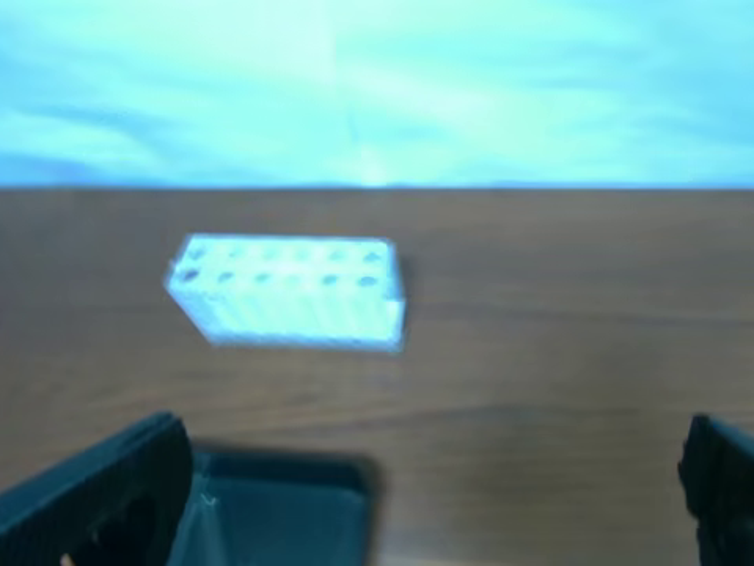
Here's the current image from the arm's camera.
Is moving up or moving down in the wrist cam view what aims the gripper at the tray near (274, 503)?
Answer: Move down in the image.
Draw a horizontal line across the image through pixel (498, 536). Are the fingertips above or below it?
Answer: In the image, the fingertips are above pixel (498, 536).
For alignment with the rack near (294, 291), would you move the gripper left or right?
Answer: Left, judging by the image.
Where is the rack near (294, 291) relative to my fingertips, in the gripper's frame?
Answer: The gripper should go 120 millimetres to the left, 128 millimetres down and 293 millimetres forward.
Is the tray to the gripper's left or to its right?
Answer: Left, no doubt.
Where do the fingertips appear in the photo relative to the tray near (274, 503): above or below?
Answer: In the photo, the fingertips are above the tray near (274, 503).
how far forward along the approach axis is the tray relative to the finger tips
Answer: 189 millimetres from the fingertips.
